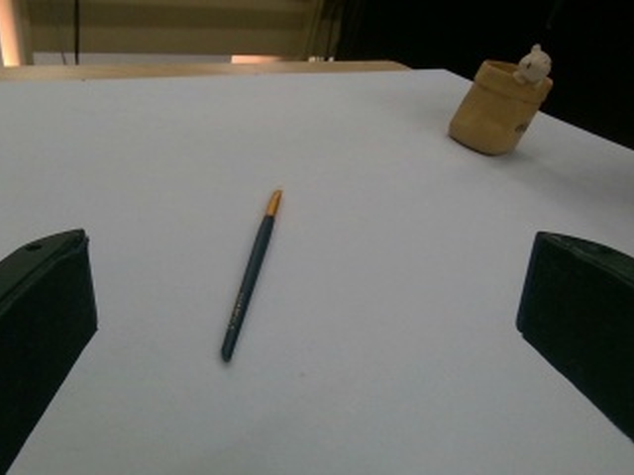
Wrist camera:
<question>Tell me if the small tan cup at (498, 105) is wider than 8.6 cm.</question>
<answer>No</answer>
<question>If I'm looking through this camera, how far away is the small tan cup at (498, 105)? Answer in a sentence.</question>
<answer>The small tan cup at (498, 105) appears at a camera distance of 41.5 cm.</answer>
